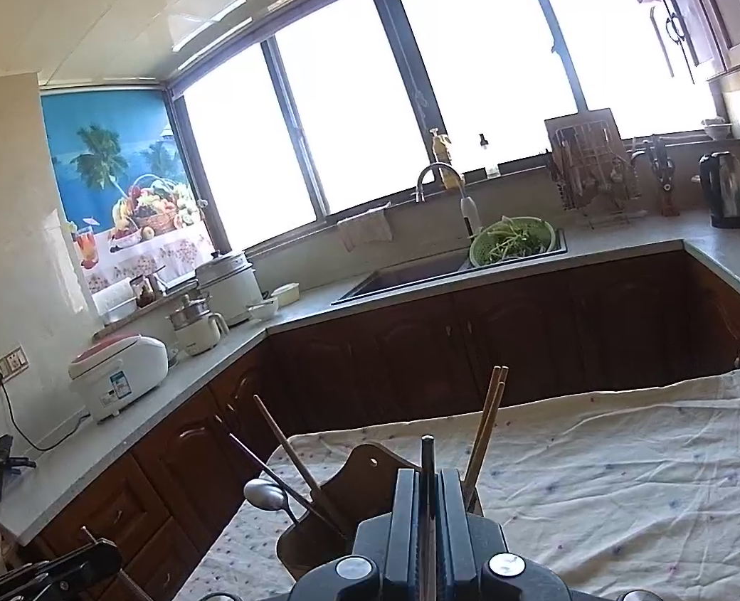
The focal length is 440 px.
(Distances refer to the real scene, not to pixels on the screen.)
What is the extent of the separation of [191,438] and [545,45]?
2.01 meters

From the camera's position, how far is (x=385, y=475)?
0.985 ft

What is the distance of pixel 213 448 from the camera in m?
1.25

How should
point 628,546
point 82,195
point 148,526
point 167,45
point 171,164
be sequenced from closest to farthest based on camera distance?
point 628,546, point 148,526, point 82,195, point 167,45, point 171,164

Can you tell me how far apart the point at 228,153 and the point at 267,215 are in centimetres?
44.8

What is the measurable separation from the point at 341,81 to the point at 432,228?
90.2cm

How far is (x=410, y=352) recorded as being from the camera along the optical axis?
1.41 m

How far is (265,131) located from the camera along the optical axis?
2.17m

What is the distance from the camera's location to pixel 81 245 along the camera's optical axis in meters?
1.61

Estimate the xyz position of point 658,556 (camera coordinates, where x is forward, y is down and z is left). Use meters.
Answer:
(0.271, 0.217, -0.249)

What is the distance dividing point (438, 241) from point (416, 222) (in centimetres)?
12.3

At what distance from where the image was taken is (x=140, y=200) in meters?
1.96

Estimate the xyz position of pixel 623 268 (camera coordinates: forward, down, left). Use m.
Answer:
(1.072, -0.110, -0.695)

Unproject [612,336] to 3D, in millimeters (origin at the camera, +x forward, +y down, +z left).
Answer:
(1137, 86, -702)

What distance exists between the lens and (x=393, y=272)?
1.78 metres

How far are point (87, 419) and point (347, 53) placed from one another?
75.92 inches

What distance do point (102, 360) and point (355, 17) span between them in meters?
1.83

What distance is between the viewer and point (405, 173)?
6.521ft

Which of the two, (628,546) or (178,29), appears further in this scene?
(178,29)

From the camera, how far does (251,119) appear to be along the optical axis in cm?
217.8

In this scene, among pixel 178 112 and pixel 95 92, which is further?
pixel 178 112

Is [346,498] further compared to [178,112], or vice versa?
[178,112]

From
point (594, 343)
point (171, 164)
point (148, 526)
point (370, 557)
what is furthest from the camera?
point (171, 164)
